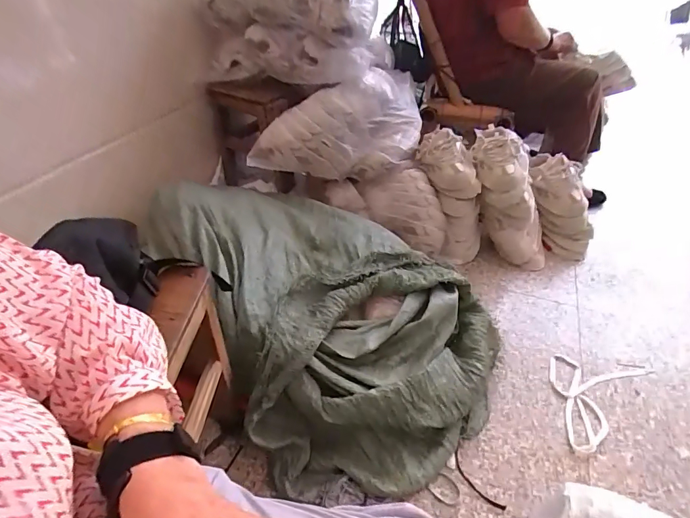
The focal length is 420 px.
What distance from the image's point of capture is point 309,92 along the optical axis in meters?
1.082

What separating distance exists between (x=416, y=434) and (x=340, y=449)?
6.11 inches

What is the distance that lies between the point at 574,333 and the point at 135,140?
4.956ft

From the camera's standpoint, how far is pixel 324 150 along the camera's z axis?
1070 mm

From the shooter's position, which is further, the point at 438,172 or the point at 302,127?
the point at 438,172

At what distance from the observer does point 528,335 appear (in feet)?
3.548

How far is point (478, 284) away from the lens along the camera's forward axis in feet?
3.998

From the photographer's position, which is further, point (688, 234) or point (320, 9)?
point (688, 234)

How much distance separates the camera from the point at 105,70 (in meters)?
1.464

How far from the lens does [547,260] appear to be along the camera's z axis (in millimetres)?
1335

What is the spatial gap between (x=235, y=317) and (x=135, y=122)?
3.320 ft

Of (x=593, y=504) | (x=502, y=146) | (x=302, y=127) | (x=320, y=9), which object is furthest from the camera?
(x=502, y=146)

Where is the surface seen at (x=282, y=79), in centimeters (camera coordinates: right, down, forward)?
(-16.1, -46.3, 107.6)

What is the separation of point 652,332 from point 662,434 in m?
0.310

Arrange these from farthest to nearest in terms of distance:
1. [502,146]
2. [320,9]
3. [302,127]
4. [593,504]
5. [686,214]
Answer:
1. [686,214]
2. [502,146]
3. [302,127]
4. [320,9]
5. [593,504]

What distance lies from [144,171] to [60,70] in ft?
1.869

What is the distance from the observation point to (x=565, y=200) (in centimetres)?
129.6

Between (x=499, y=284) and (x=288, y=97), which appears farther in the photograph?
(x=499, y=284)

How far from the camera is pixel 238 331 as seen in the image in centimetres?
77.0

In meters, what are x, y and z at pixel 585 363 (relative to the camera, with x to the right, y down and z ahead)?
(0.588, 0.255, 1.018)

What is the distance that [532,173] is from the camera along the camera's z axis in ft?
4.377

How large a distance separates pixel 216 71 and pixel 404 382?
93.4 cm

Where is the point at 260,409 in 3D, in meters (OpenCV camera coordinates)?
(-0.153, 0.273, 0.756)
